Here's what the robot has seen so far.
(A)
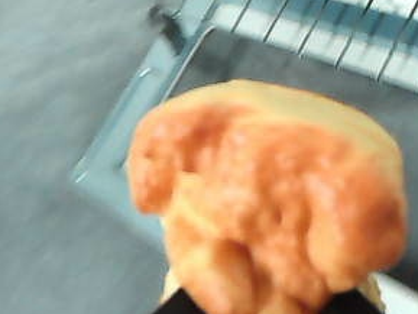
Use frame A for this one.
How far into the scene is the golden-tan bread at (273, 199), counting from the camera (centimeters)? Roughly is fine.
Its depth is about 9 centimeters.
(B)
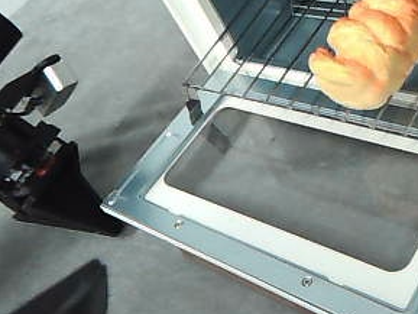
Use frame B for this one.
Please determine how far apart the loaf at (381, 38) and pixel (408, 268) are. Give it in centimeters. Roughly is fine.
The distance is about 15 centimeters.
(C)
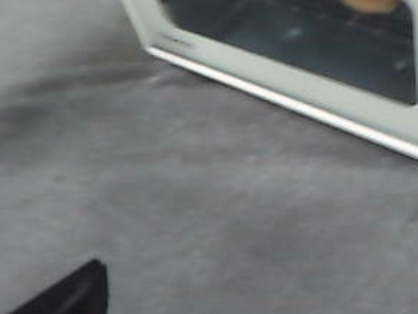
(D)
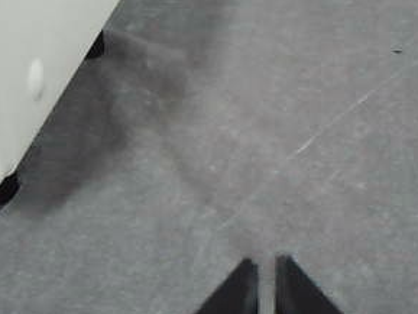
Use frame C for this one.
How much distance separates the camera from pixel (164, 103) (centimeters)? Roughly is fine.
Approximately 56 centimeters.
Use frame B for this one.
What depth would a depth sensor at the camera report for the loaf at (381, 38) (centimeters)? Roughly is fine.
Somewhere near 40 centimeters.
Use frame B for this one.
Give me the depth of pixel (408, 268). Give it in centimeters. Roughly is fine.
Roughly 41 centimeters from the viewpoint.
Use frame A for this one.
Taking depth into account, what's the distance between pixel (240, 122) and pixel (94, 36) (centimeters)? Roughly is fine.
Estimated: 45 centimeters.
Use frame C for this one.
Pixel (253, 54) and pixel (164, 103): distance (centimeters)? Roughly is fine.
Roughly 11 centimeters in a straight line.
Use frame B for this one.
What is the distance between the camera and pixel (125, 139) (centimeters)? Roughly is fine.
66 centimeters or so.
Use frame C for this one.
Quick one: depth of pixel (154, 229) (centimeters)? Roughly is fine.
That's 48 centimeters.
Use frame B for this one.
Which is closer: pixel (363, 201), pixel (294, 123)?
Going with pixel (363, 201).
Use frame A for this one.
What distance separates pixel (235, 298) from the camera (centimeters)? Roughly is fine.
Approximately 9 centimeters.
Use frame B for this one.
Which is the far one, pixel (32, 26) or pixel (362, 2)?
That's pixel (32, 26).
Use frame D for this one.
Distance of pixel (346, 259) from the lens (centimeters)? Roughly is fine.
About 28 centimeters from the camera.
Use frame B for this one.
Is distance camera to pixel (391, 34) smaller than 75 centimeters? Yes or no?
yes
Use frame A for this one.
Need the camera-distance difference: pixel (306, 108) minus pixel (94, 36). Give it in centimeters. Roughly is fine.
Roughly -42 centimeters.
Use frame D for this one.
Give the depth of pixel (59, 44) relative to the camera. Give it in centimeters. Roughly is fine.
32 centimeters, roughly.
